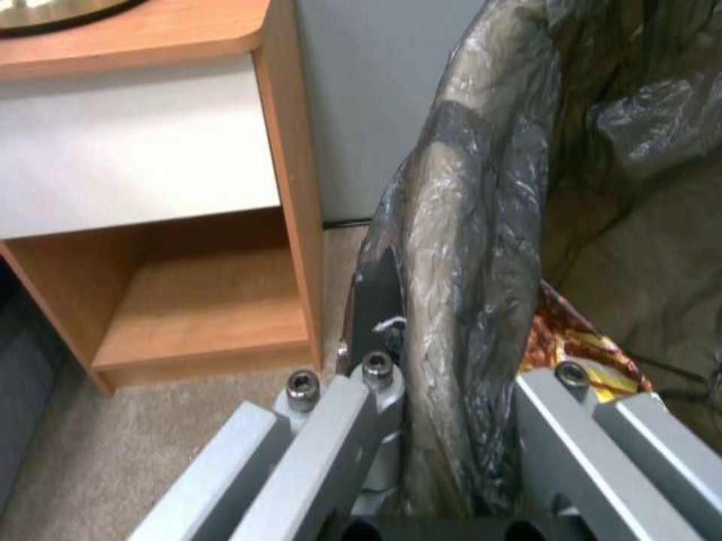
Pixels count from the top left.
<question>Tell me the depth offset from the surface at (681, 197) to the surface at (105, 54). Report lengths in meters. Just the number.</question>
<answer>0.133</answer>
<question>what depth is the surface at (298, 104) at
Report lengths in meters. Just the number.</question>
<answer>0.583</answer>
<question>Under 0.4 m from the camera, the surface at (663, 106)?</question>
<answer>yes</answer>
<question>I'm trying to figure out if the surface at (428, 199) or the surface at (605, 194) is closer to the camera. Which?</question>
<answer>surface at (428, 199)</answer>
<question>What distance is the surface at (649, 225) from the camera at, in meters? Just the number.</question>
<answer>0.213</answer>
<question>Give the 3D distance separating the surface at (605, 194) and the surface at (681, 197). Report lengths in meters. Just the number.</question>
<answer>0.037</answer>
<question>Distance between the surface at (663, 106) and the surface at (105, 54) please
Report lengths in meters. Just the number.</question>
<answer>0.431</answer>
